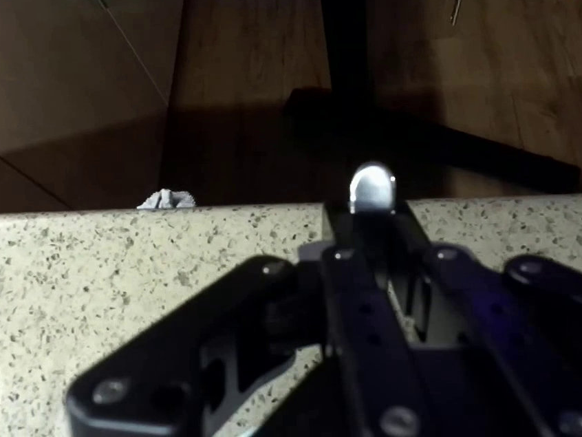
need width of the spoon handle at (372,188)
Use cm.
1.4 cm.
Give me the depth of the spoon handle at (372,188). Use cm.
15.9 cm.
